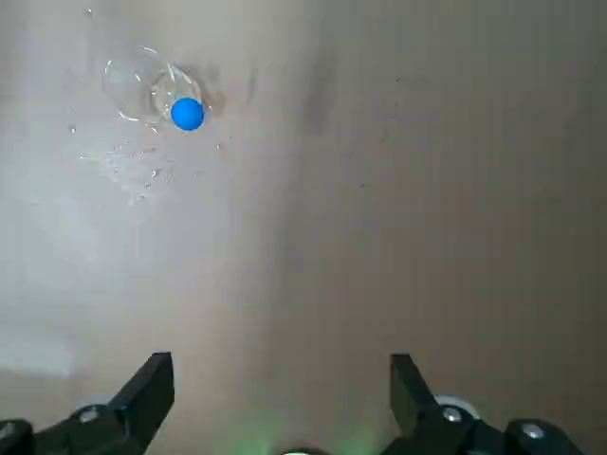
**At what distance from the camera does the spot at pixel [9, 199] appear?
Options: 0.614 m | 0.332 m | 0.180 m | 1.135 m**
0.614 m

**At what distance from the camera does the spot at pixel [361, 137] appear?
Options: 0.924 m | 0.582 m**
0.582 m

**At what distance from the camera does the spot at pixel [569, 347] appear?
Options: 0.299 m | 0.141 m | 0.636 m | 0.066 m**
0.636 m

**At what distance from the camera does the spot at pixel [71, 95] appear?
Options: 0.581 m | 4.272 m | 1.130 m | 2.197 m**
0.581 m

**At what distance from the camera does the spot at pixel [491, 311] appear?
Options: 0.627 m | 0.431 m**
0.627 m

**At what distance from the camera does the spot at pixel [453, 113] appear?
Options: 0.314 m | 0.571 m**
0.571 m

